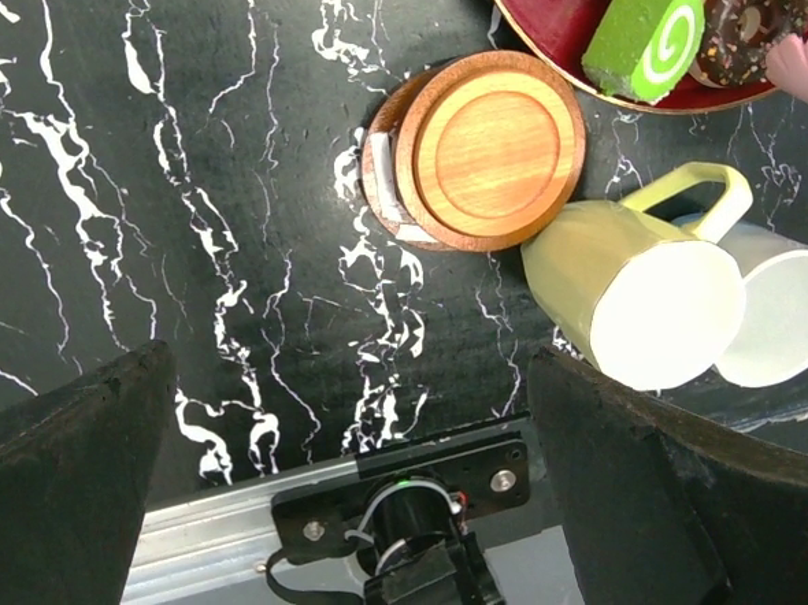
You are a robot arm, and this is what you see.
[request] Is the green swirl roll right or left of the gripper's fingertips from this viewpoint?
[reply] Right
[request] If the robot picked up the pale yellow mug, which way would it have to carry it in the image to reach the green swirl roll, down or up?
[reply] Up
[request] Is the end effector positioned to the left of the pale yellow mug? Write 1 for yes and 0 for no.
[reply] 1
